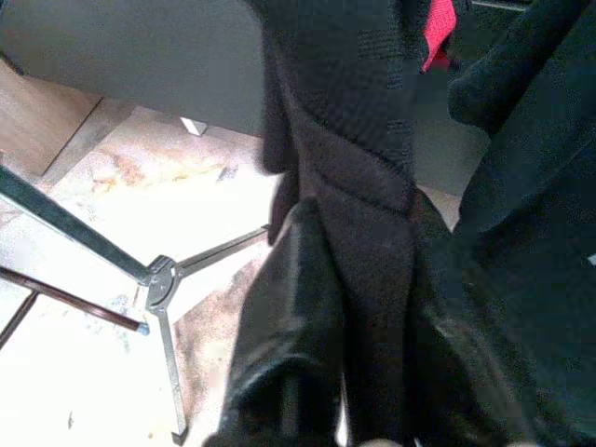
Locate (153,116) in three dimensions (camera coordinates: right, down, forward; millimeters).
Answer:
(-408, -285, 1065)

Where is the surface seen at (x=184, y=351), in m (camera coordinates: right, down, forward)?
(-0.234, 0.278, 0.780)

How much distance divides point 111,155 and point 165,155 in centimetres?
16.3

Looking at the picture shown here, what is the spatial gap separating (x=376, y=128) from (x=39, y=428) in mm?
980

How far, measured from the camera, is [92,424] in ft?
2.449

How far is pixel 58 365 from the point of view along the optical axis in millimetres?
806

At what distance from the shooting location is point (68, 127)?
1059 millimetres

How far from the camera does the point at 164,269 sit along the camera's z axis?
52.0cm

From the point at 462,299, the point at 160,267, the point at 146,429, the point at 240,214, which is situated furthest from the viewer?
the point at 240,214

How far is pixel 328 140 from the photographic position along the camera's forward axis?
0.214 feet

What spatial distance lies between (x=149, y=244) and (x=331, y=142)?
0.907 metres

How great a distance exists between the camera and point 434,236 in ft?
0.204

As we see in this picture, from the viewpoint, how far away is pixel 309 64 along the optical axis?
6.3 centimetres

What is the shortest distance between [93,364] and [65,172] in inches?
20.96

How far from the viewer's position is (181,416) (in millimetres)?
679

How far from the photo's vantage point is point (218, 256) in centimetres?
66.2

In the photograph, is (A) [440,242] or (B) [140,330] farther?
(B) [140,330]

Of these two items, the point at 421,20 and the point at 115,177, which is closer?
the point at 421,20

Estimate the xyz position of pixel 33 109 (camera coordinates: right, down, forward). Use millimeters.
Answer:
(-675, -276, 960)

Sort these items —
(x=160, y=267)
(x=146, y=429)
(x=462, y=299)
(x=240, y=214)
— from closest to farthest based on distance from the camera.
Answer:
1. (x=462, y=299)
2. (x=160, y=267)
3. (x=146, y=429)
4. (x=240, y=214)

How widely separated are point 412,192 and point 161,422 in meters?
0.827
